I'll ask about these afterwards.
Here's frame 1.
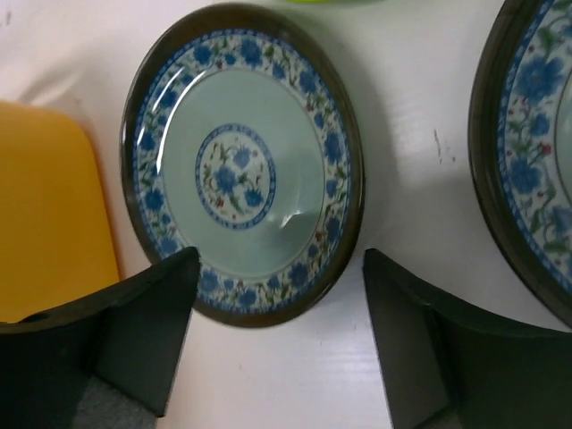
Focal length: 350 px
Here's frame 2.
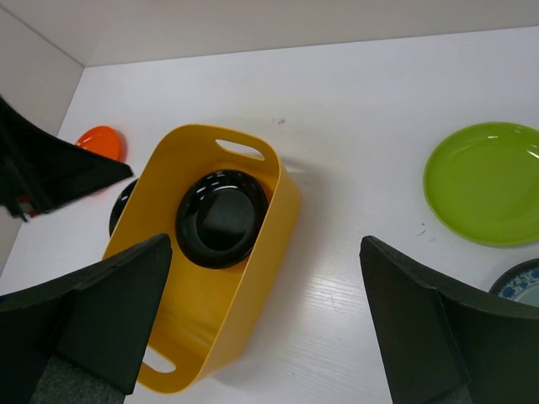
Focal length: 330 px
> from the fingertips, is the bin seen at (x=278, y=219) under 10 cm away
no
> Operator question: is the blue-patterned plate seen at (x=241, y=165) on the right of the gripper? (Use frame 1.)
no
